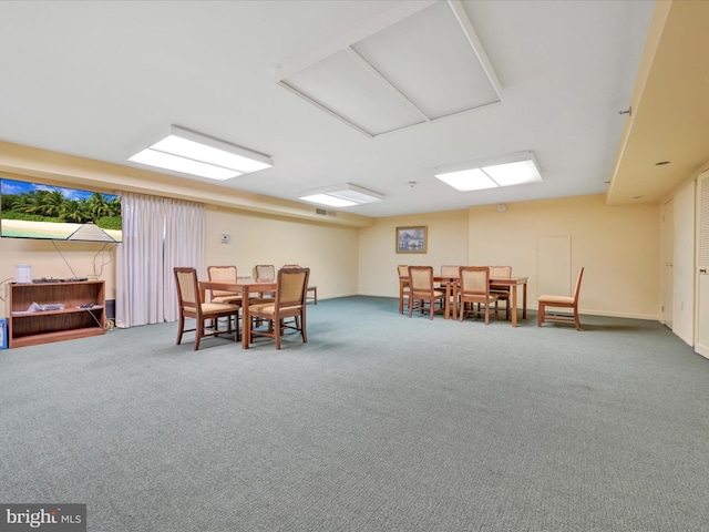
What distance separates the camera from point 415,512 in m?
1.30

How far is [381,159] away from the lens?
14.7 feet

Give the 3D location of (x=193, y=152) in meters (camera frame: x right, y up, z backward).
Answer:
(-2.00, 1.41, -3.94)

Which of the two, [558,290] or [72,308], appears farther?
[558,290]

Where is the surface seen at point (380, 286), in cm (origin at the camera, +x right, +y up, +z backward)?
(84, -66, -1019)

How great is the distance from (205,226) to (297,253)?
8.68ft

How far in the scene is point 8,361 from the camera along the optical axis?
10.7 ft

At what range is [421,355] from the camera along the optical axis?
11.8 feet

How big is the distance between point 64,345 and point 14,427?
2521 millimetres

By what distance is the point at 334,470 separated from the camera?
1.57 m

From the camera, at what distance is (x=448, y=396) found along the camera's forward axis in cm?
248

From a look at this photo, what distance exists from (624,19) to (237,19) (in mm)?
2246

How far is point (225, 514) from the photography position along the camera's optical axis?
1283 millimetres

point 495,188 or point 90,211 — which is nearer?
point 90,211

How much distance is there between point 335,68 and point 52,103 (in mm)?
2680

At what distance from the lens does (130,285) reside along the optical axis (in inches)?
205

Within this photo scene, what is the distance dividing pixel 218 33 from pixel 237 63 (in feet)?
1.00

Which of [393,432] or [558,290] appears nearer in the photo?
[393,432]

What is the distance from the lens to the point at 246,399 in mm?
2389

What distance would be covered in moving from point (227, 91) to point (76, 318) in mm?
4355

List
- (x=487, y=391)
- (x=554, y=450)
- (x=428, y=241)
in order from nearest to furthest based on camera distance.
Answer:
(x=554, y=450) < (x=487, y=391) < (x=428, y=241)

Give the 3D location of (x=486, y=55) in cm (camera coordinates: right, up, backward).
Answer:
(91, 144, -217)

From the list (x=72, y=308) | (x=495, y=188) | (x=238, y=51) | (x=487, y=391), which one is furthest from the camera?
(x=495, y=188)
